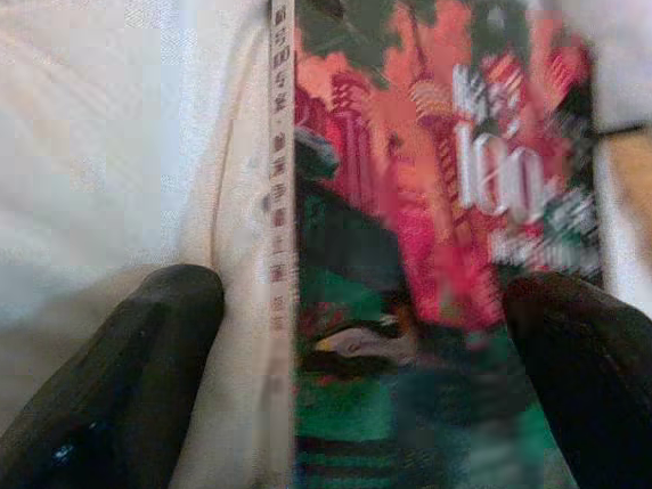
point (483, 336) range from camera = 4.7 in
depth of point (646, 70) = 8.9 in
point (179, 247) camera distance = 3.6 in
camera-to-point (549, 308) distance = 3.1 in
depth at point (13, 332) = 2.8 in
measured depth of point (288, 327) = 3.6 in
measured distance point (646, 70) to point (549, 308) = 8.3 in
point (247, 448) depth from viewpoint = 3.3 in
